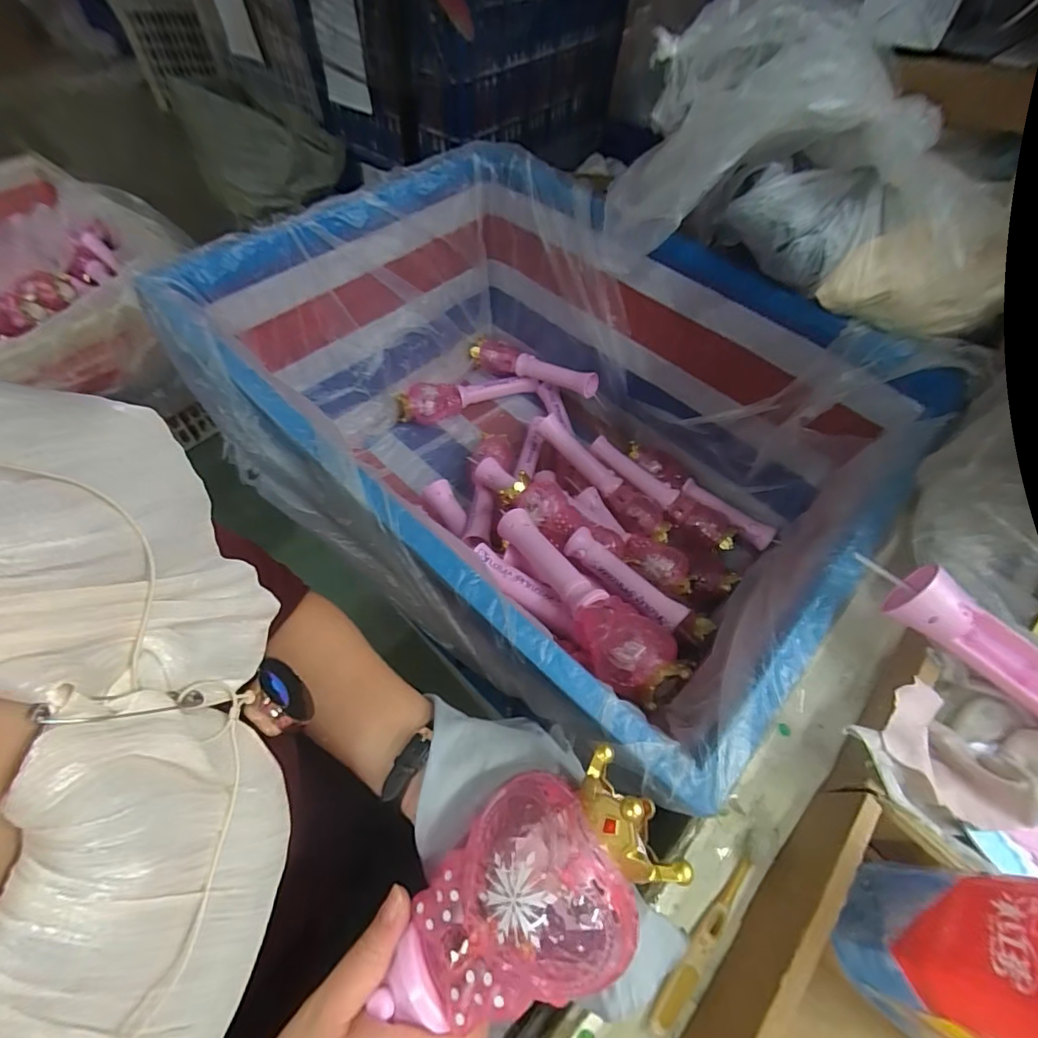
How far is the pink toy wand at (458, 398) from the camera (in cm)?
103.1
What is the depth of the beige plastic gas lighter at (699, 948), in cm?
30.7
